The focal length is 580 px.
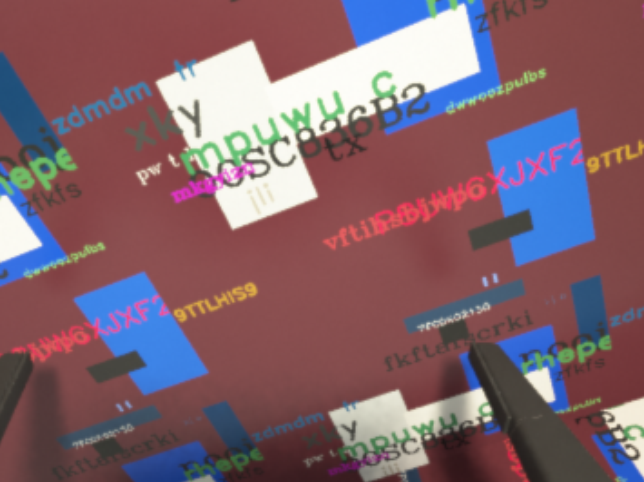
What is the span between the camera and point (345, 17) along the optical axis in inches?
3.76

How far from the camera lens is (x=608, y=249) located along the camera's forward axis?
0.415 feet

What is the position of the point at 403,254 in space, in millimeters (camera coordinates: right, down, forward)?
(16, 3, 121)

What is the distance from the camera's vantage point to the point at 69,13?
90 mm

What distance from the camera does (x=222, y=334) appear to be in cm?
12.7

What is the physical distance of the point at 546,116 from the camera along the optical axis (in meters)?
0.11

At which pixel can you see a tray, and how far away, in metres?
(262,185), 0.109 metres

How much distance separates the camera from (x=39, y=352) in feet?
0.41

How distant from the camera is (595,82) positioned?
107 mm

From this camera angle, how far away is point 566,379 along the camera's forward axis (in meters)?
0.15
